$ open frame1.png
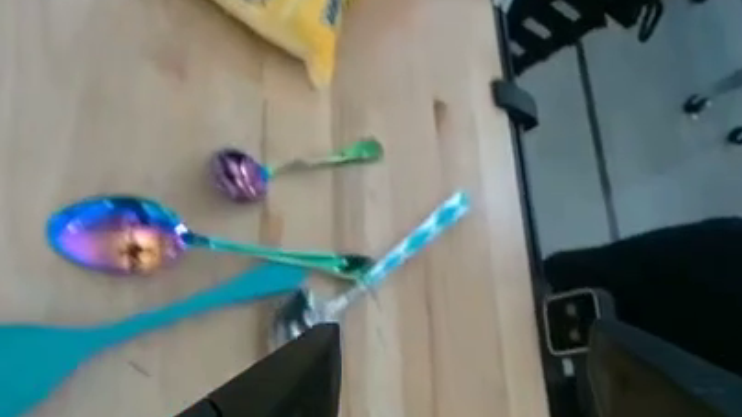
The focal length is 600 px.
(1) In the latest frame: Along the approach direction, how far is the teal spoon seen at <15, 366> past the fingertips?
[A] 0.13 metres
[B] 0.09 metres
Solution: [B]
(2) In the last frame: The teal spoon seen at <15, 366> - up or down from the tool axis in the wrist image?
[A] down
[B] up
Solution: [A]
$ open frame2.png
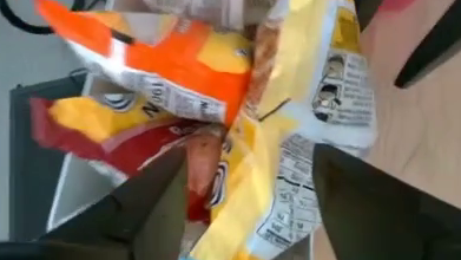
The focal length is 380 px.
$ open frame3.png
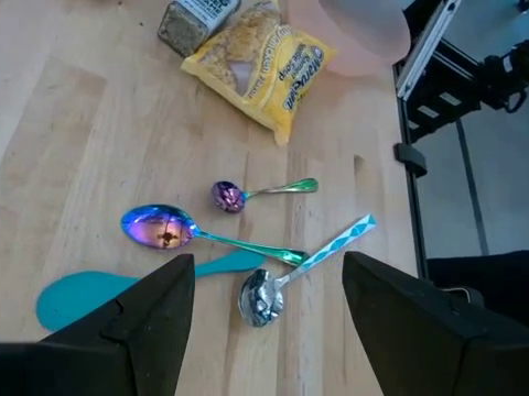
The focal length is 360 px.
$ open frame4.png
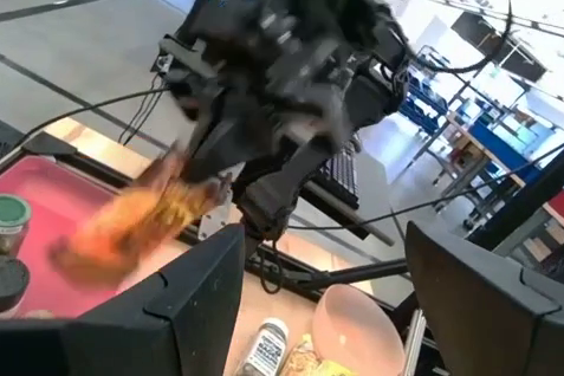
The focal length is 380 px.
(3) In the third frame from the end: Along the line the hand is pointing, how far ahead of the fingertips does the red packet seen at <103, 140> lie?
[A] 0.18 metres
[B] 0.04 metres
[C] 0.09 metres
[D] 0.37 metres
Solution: [B]
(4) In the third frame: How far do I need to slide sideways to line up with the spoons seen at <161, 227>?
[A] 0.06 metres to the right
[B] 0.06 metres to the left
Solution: [B]
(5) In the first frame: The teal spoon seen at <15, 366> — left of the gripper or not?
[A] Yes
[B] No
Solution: [A]
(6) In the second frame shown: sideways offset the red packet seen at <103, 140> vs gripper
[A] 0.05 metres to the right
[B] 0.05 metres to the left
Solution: [B]
